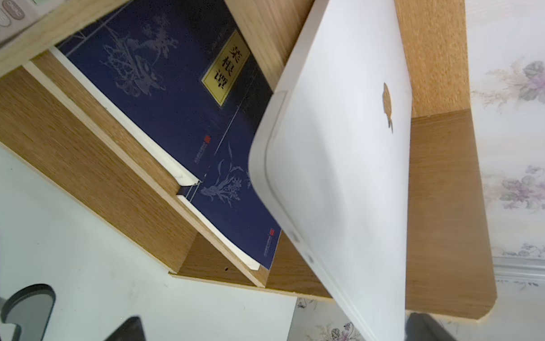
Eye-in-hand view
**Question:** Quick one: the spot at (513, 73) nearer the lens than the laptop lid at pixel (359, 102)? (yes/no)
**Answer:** No.

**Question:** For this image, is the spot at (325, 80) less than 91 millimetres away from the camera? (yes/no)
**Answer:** No.

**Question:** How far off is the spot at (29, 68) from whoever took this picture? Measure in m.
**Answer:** Its depth is about 0.187 metres.

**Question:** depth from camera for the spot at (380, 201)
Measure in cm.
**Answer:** About 19.9 centimetres from the camera.

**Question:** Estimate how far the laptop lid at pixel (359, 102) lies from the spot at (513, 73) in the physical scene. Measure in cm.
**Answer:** They're about 39.6 centimetres apart.

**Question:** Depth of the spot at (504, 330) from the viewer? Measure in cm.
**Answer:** 63.5 centimetres from the camera.

